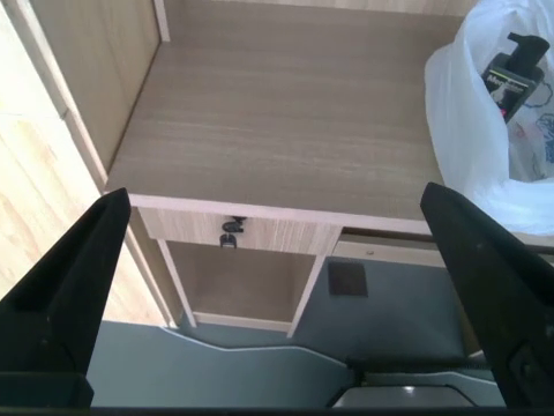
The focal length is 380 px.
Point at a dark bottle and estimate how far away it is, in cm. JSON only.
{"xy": [511, 75], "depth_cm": 45.7}
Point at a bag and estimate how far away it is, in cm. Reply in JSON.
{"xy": [528, 166], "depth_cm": 49.2}
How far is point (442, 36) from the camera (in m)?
0.662
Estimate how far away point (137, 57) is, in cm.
55.9
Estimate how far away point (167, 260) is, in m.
0.704
